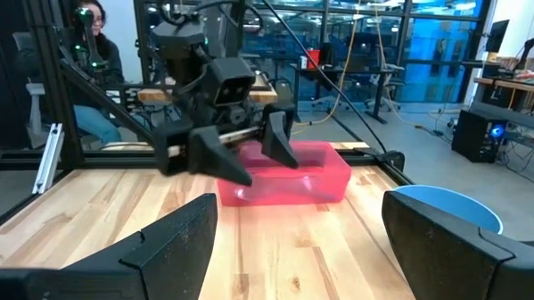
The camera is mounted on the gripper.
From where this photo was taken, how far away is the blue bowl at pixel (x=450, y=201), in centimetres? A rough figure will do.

46 cm

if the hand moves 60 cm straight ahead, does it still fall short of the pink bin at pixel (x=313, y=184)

nope

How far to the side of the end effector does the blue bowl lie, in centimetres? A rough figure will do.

right by 26 cm

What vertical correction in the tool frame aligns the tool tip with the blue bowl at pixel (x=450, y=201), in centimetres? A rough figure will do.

down by 17 cm

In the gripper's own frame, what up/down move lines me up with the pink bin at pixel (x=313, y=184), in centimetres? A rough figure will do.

down by 18 cm

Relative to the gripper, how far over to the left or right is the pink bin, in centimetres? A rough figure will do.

right by 5 cm

